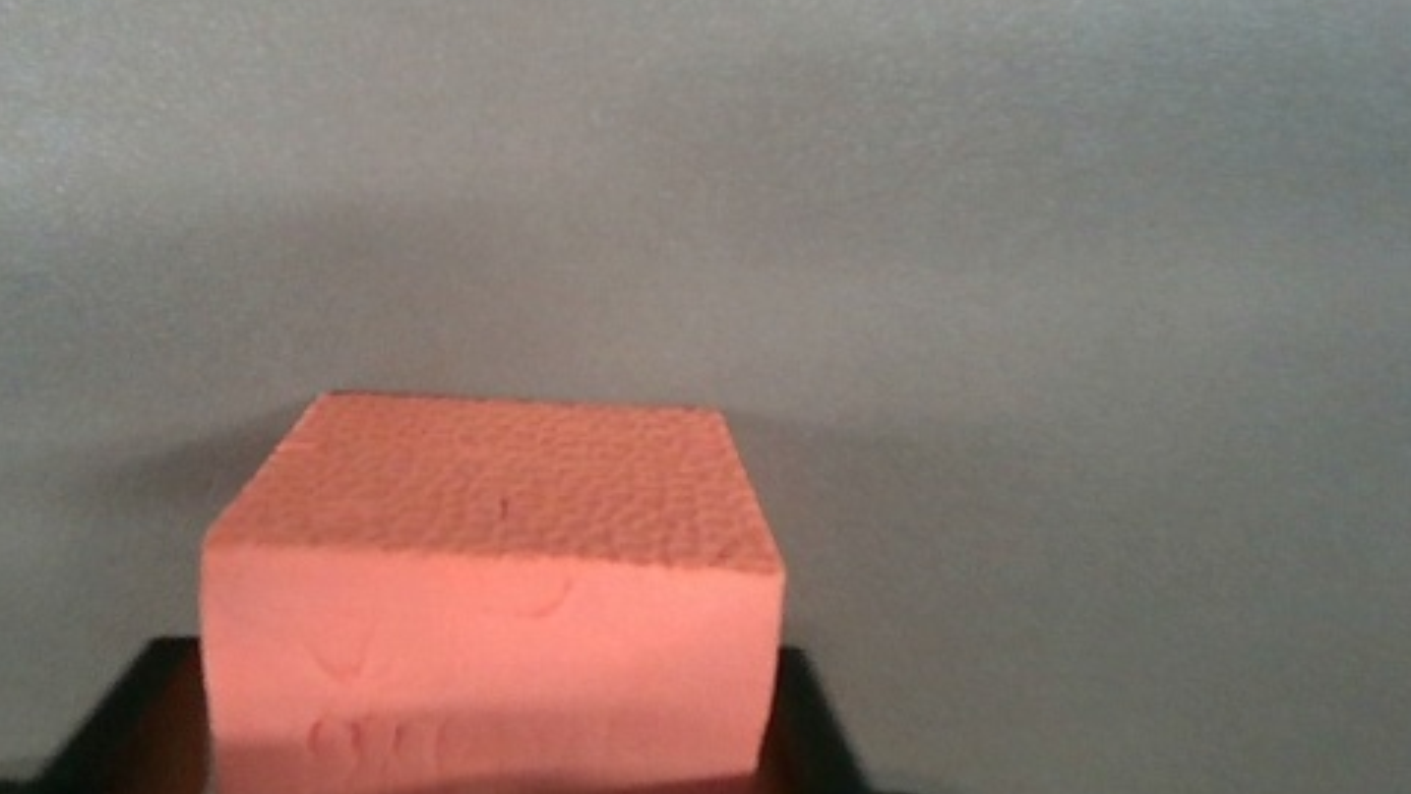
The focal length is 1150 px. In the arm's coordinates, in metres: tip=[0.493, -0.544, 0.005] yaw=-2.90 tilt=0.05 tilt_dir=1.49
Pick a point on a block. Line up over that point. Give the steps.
Block: pixel (491, 621)
Going straight down, the gripper lands at: (477, 728)
Offset right in the picture ≈ 0.006 m
Offset up in the picture ≈ 0.036 m
Picture right, in the arm's axes = (cos(yaw), sin(yaw)) = (cos(-2.90), sin(-2.90)) = (-0.971, -0.239)
Picture up, in the arm's axes = (-sin(yaw), cos(yaw)) = (0.239, -0.971)
Move = offset right × picture right + offset up × picture up = 0.006 × (-0.971, -0.239) + 0.036 × (0.239, -0.971) = (0.003, -0.036) m
Goal = tip + move = (0.493, -0.544) + (0.003, -0.036) = (0.496, -0.580) m
Distance to move = √(0.003² + (-0.036)²) = 0.036 m
Lined up before moving (within 0.02 m)? 0.036 ≥ 0.02, so no
